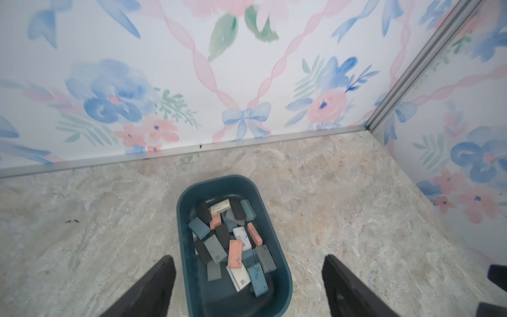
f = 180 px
Along the approach direction, how far must the gripper still advance to reach the salmon eraser at pixel (x=235, y=253)? Measure in inches.
6.3 inches
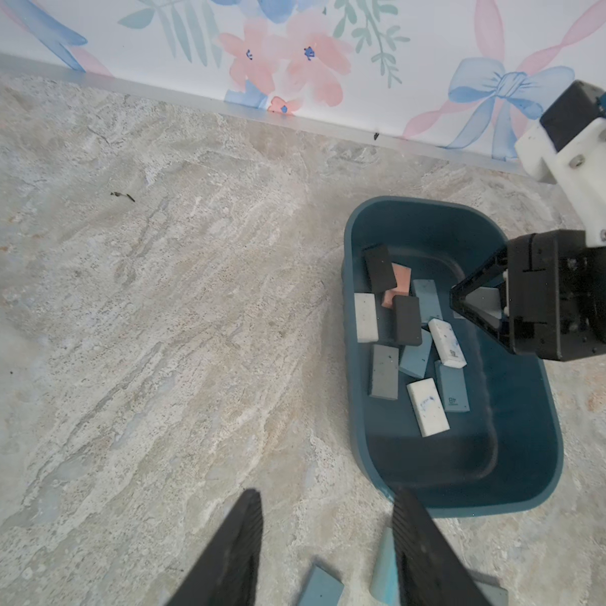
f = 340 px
Along the approach direction, how far must the gripper still advance to reach the box at pixel (x=471, y=506)? Measure in inches.
3.3 inches
